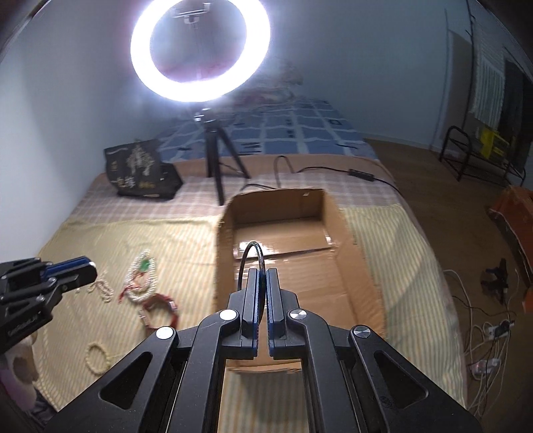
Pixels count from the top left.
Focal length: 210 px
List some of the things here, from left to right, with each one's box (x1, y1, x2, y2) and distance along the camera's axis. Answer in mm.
1. black paper bag: [104, 140, 183, 199]; 421 mm
2. white pearl necklace: [124, 249, 157, 303]; 270 mm
3. red bracelet: [139, 293, 179, 337]; 255 mm
4. black tripod: [197, 109, 251, 206]; 379 mm
5. cardboard box: [215, 189, 385, 371]; 337 mm

